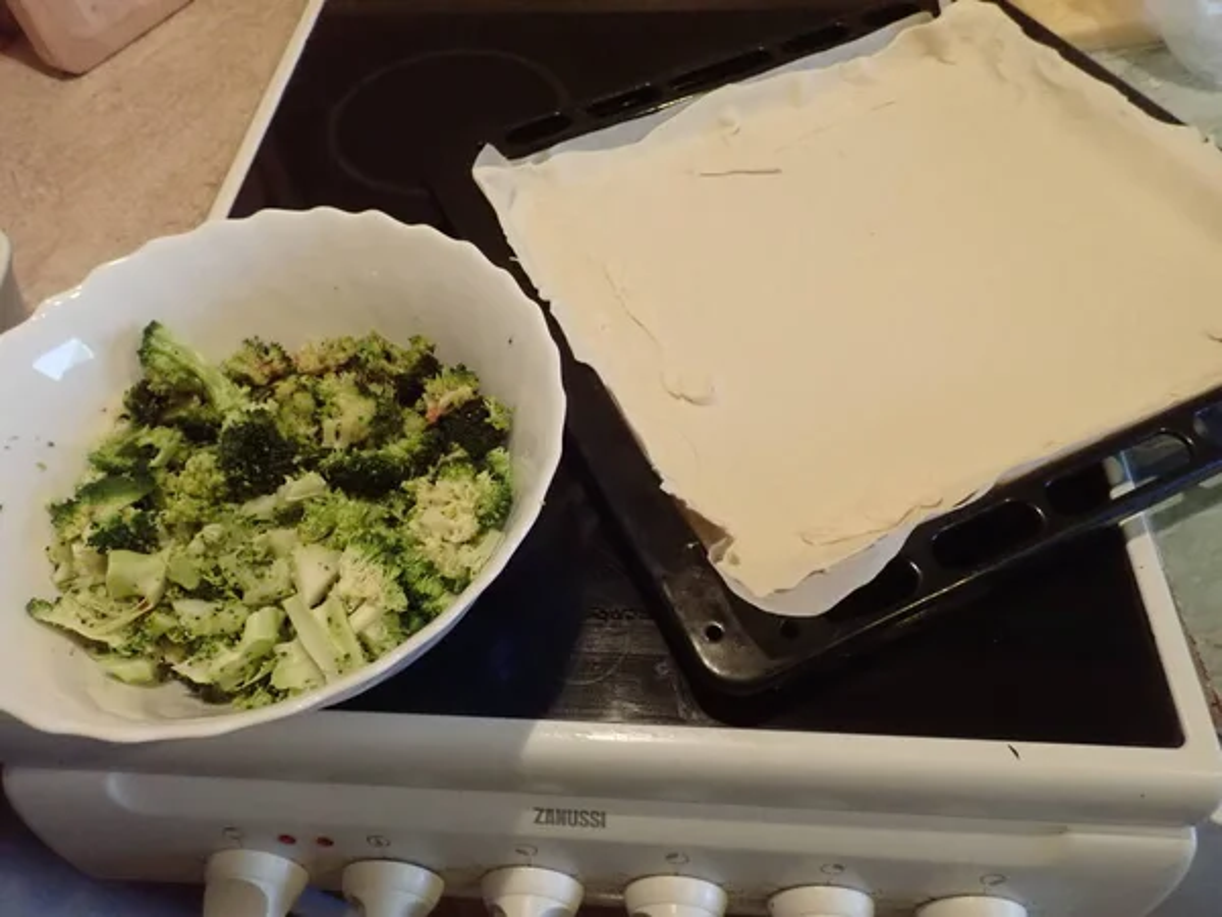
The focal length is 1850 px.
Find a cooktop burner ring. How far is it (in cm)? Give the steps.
Pixel: (428, 96)
Edge pixels: (328, 149), (536, 62)
Size in pixels = √((536 − 328)² + (149 − 62)²) = 225 px
True size ≈ 13.2 cm
Distance = focal length × true size ÷ size in pixels = 1850 × 13.2 ÷ 225 = 108.5 cm
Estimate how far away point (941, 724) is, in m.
0.822
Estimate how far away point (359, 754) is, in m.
0.824
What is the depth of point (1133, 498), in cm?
85.9
